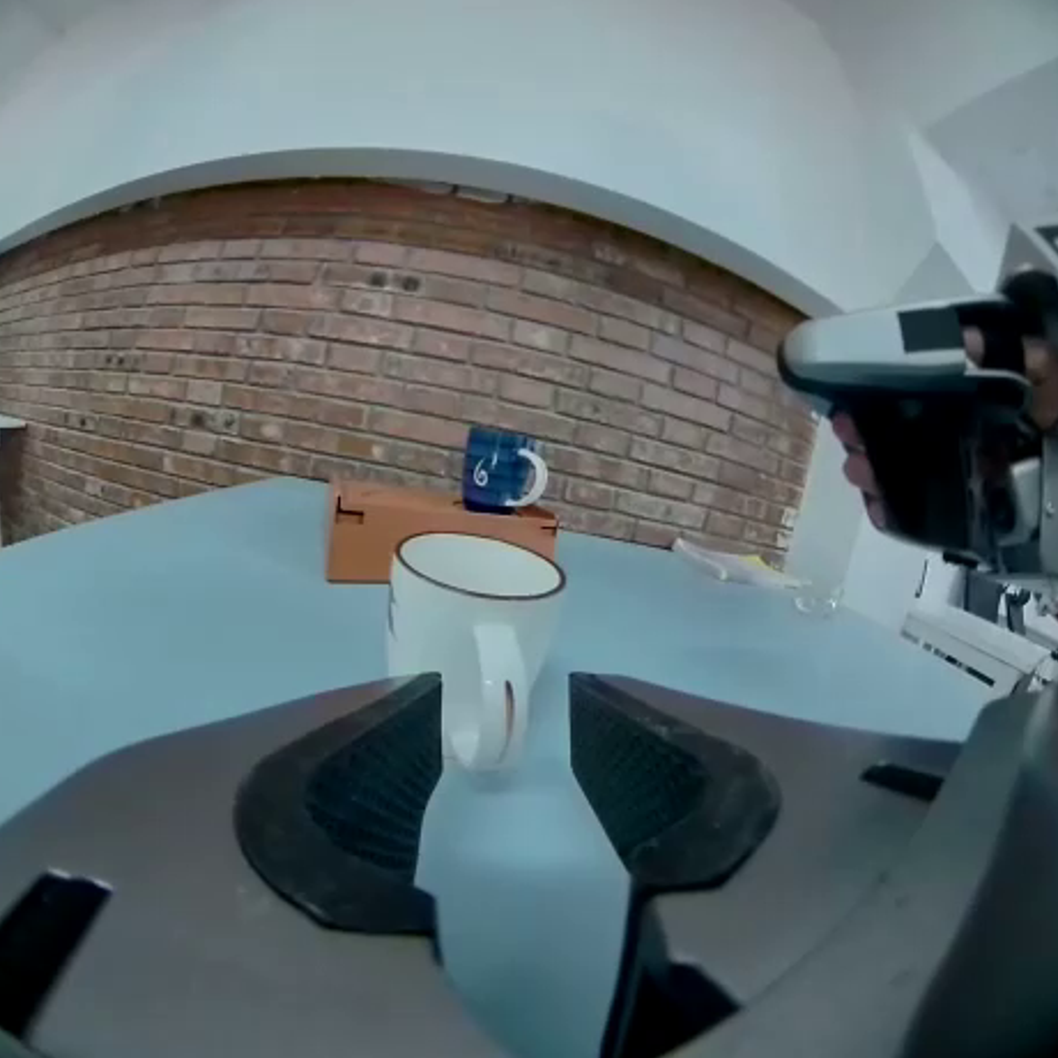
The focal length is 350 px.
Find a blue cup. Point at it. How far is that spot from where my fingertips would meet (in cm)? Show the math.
Where the fingertips would meet: at (527, 673), depth ≈ 11.0 cm
Blue cup: at (502, 472), depth ≈ 35.4 cm
Forward = object depth - fingertip depth = 35.4 - 11.0 = 24.4 cm
Right of the fingertips ≈ -0.9 cm
Down from the fingertips ≈ -9.6 cm
Distance = sqrt(forward^2 + right^2 + down^2) = sqrt(24.4^2 + (-0.9)^2 + (-9.6)^2) = 26.2 cm
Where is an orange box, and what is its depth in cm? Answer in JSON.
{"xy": [431, 518], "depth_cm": 31.5}
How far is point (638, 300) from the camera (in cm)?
65.0
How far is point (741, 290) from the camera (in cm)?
65.1
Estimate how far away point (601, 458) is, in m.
0.709
